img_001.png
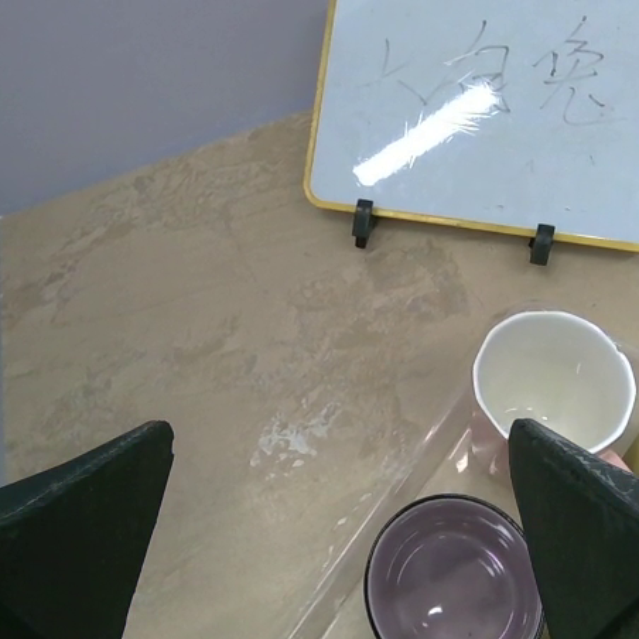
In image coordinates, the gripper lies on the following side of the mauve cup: left.
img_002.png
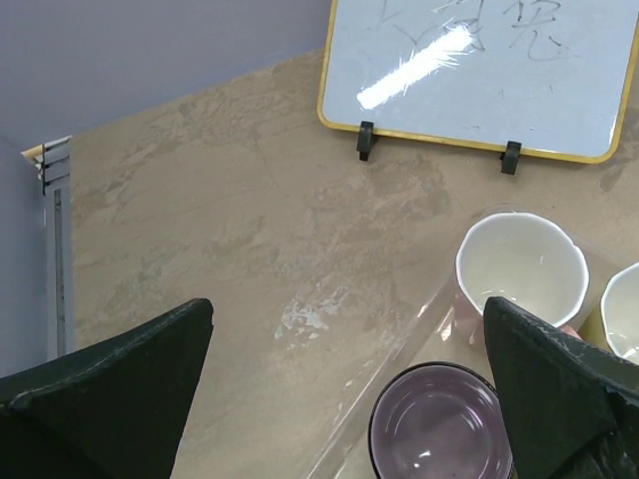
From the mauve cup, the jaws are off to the left as seen in the photo.
